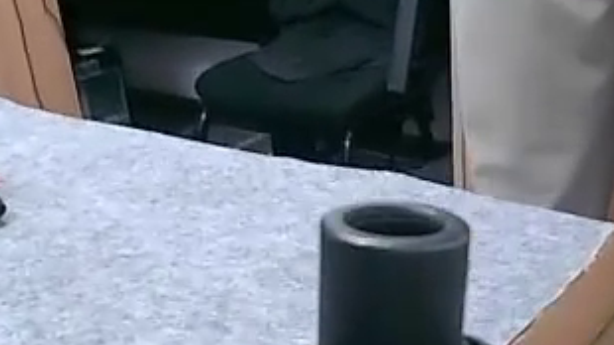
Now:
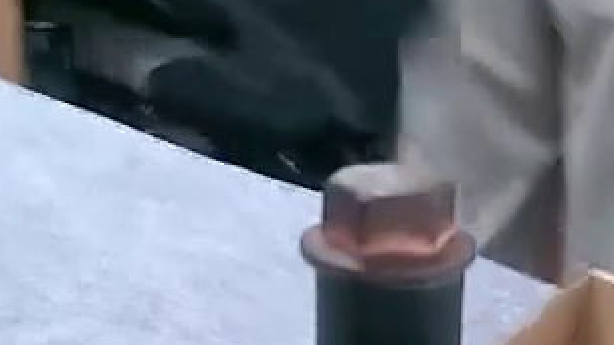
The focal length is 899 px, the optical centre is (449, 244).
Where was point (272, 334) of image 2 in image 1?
hidden
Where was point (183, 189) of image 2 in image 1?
[239, 189]
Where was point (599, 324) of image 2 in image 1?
out of view
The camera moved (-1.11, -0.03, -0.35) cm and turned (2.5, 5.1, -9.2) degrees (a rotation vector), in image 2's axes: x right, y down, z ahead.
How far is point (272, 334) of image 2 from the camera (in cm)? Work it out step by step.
In image 1: hidden, so can't triangulate
Depth by eye ~ 38.7 cm
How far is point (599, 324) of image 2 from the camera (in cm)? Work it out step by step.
In image 1: out of view, so can't triangulate
Depth by eye ~ 41.1 cm
